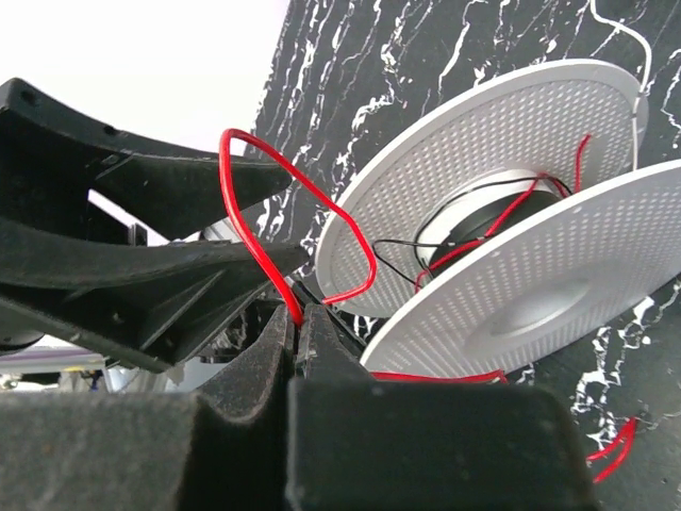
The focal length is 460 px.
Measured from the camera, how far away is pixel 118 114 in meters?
0.65

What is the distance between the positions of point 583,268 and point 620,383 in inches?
5.40

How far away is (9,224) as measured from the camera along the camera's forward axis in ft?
0.47

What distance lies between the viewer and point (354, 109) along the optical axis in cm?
52.5

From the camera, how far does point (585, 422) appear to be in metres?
0.31

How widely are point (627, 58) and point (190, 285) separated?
317 mm

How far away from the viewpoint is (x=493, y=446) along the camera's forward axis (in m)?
0.03

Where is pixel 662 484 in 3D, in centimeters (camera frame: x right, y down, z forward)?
(18.9, 13.5, 27.3)

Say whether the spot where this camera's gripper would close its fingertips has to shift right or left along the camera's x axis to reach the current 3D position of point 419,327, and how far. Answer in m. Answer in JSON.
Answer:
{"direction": "right", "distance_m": 0.045}

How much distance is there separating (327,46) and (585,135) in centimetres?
43.0

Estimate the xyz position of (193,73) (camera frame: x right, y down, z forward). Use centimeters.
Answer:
(-21.9, -26.9, 67.7)

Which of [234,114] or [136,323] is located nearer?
[136,323]

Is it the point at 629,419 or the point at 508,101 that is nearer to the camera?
the point at 508,101

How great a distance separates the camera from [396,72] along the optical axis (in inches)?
18.93

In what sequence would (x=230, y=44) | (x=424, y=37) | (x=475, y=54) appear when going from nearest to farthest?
(x=475, y=54)
(x=424, y=37)
(x=230, y=44)

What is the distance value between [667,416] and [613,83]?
0.20 meters

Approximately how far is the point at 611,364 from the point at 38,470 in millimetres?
339

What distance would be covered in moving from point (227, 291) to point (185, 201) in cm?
5.7

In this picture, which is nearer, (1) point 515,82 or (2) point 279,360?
(2) point 279,360

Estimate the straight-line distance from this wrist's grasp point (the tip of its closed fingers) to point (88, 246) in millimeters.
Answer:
79

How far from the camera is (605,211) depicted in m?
0.17

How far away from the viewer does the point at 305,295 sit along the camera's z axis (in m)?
0.55

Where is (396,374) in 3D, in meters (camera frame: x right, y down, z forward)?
(0.026, 0.055, 0.213)

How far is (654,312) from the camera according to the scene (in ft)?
0.94

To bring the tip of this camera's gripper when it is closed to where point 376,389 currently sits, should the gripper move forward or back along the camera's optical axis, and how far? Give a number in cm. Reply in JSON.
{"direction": "back", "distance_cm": 11.5}

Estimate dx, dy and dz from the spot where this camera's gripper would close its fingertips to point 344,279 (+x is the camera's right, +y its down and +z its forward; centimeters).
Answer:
(1.5, -0.4, 14.4)

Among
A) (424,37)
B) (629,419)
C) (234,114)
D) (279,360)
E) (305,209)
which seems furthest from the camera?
(234,114)
